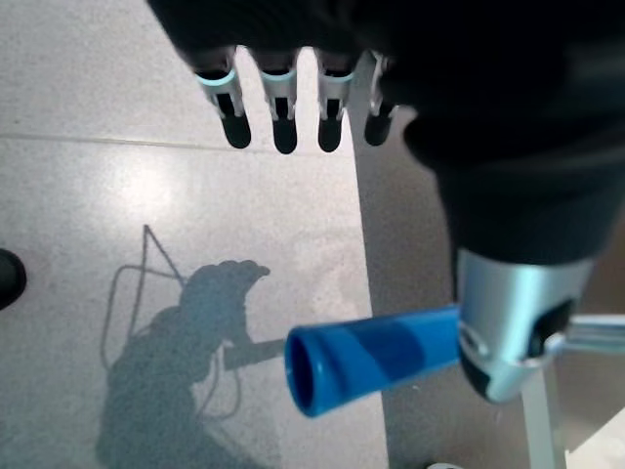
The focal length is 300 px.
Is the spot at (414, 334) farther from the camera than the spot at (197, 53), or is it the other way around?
spot at (414, 334)
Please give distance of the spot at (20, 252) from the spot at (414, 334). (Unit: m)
0.387
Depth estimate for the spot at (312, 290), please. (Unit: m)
0.457
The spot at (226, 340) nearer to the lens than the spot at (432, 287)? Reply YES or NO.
YES
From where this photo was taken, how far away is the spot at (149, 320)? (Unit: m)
0.358
